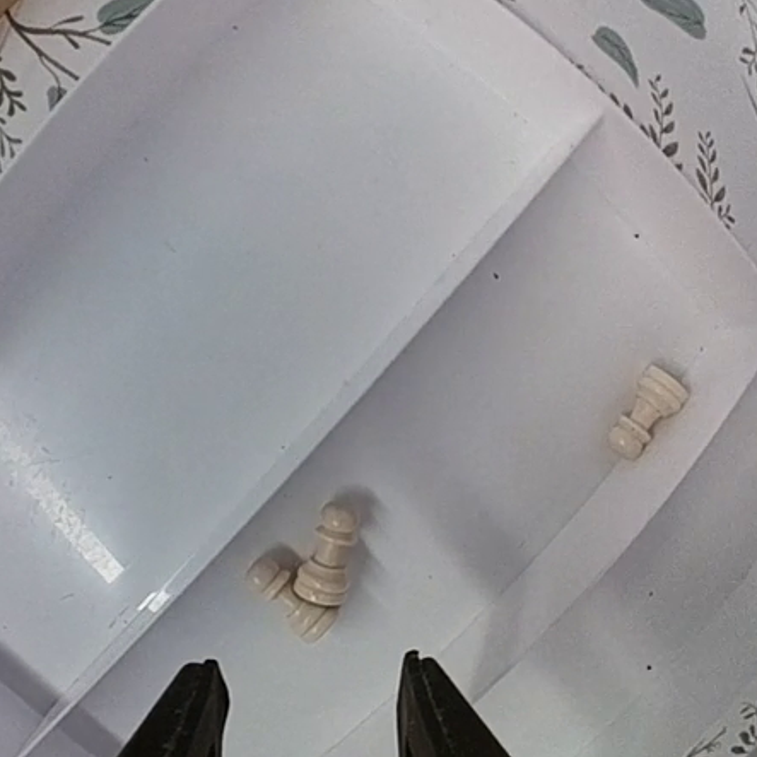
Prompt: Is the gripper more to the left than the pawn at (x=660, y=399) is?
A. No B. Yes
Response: B

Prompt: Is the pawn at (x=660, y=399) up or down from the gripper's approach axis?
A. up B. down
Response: A

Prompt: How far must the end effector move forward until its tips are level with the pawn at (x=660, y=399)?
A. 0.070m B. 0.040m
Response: A

